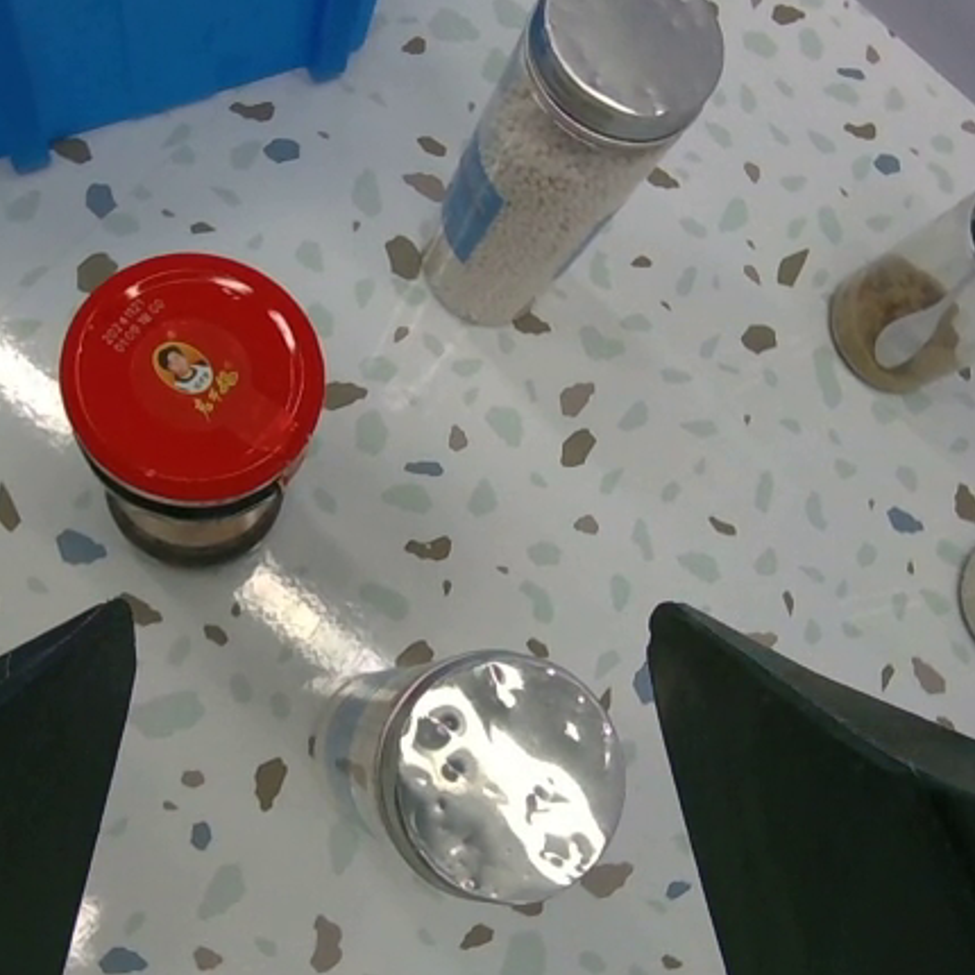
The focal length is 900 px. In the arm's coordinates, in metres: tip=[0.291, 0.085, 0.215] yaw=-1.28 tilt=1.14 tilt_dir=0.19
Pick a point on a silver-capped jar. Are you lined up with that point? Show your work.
Silver-capped jar: pixel (615, 66)
Spot straight below the gripper: (282, 691)
Offset right in the picture ≈ 0.075 m
Offset up in the picture ≈ 0.167 m
Picture right, in the arm's axes = (cos(yaw), sin(yaw)) = (cos(-1.28), sin(-1.28)) = (0.287, -0.958)
Picture up, in the arm's axes = (-sin(yaw), cos(yaw)) = (0.958, 0.287)
Move = offset right · picture right + offset up · picture up = 0.075 · (0.287, -0.958) + 0.167 · (0.958, 0.287) = (0.182, -0.024) m
Goal = tip + move = (0.291, 0.085) + (0.182, -0.024) = (0.473, 0.061) m
Distance to move = √(0.182² + (-0.024)²) = 0.184 m
Lined up (within 0.02 m)? 0.184 ≥ 0.02, so no
